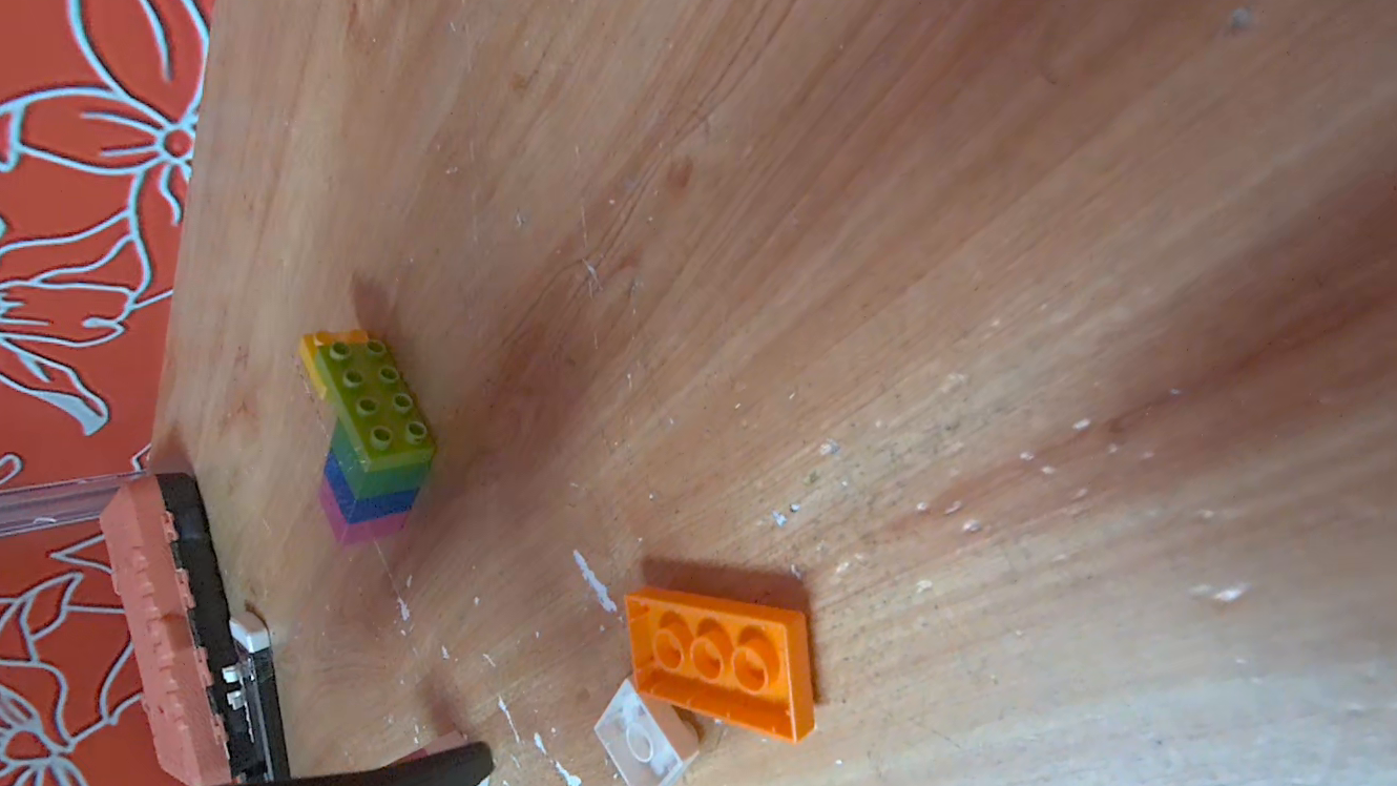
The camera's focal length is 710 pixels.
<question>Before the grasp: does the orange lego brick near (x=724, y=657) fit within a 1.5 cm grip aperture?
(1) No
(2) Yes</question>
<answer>1</answer>
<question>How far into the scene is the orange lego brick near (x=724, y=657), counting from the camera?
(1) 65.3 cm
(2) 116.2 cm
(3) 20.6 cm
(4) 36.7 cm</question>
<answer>3</answer>
